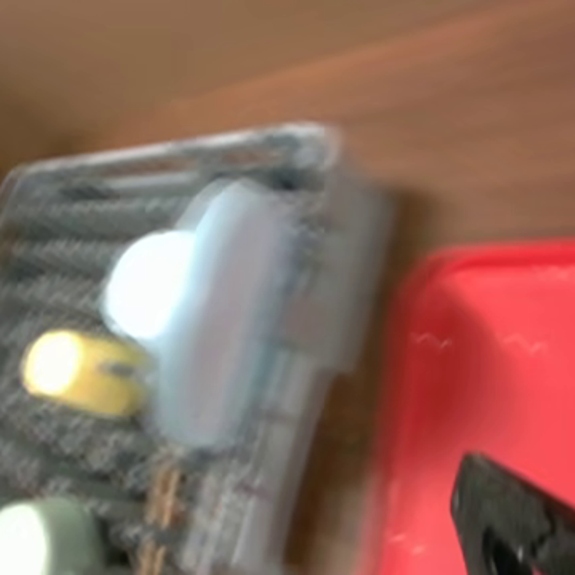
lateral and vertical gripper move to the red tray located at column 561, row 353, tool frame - right: 0.220 m, then down: 0.106 m
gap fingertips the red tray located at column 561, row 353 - 0.325 m
